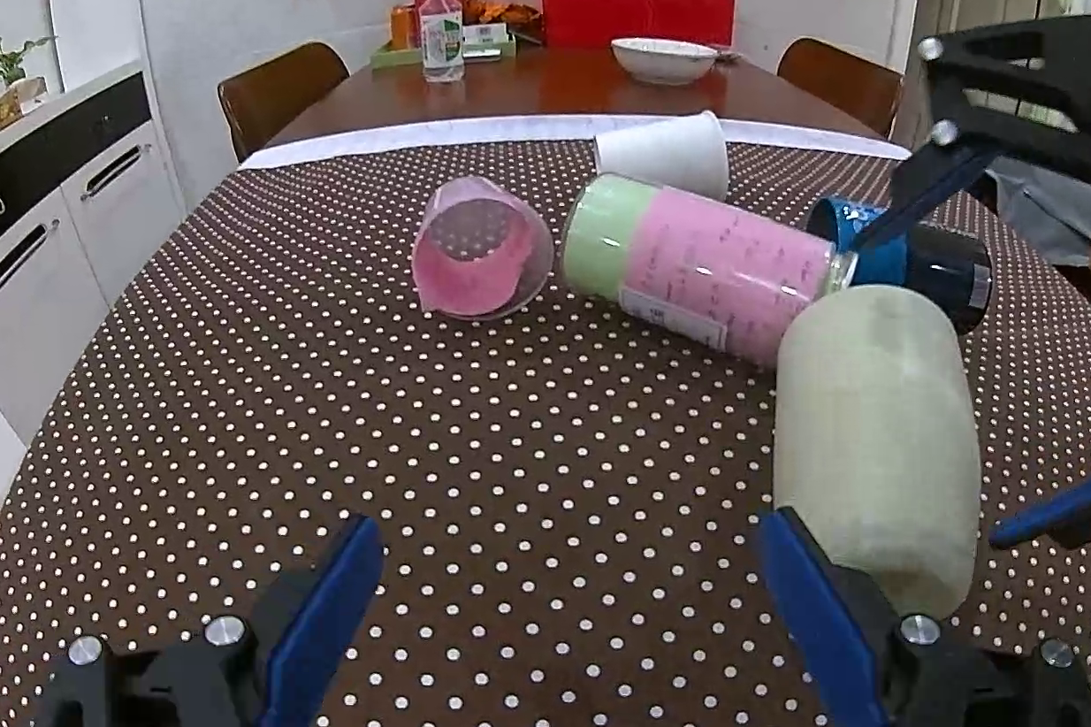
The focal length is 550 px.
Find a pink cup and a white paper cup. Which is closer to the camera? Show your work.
Pink cup: pixel (481, 258), depth ≈ 27.3 cm
White paper cup: pixel (667, 152), depth ≈ 35.0 cm
Comparison: 27.3 < 35.0
Closer to the camera: pink cup
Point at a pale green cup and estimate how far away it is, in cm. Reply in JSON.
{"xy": [874, 436], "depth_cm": 13.9}
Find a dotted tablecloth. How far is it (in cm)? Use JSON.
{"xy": [476, 454], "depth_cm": 21.8}
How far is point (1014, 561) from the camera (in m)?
0.168
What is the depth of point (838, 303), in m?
0.176
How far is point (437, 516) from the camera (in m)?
0.195
